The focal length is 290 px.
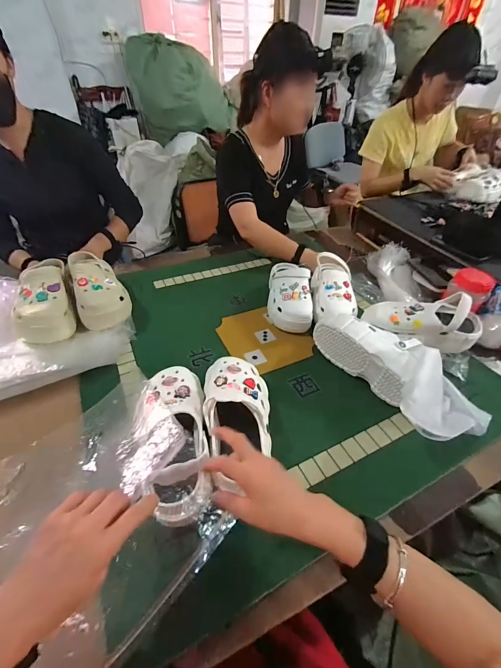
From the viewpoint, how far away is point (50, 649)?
292 millimetres

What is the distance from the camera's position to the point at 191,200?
1.359m

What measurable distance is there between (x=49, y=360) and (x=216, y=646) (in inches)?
21.45

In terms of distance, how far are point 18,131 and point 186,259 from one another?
21.66 inches

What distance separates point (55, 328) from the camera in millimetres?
622

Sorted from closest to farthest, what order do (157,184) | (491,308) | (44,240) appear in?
(491,308) < (44,240) < (157,184)

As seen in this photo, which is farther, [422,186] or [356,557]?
[422,186]

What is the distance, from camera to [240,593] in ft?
1.233

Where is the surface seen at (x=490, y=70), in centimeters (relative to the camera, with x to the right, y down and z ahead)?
(83.5, -91.6, 101.7)

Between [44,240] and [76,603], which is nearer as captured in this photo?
[76,603]

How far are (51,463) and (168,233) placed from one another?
2.277 metres

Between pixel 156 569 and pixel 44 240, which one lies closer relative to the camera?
pixel 156 569

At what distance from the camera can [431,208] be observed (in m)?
1.154

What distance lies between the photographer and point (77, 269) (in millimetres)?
708

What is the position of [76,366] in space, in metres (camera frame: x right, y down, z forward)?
(-0.373, 0.070, 0.626)

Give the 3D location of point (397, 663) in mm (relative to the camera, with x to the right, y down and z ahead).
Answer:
(249, 559, 496)

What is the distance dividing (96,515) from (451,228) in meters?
1.298

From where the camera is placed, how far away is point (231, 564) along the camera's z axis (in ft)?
1.283

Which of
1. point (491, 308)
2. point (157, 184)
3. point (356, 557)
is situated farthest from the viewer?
point (157, 184)

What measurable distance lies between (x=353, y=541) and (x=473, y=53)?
1.620 meters

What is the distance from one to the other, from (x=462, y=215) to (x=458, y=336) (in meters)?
0.614

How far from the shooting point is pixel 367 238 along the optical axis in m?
1.230

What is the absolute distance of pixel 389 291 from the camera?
89.6 cm
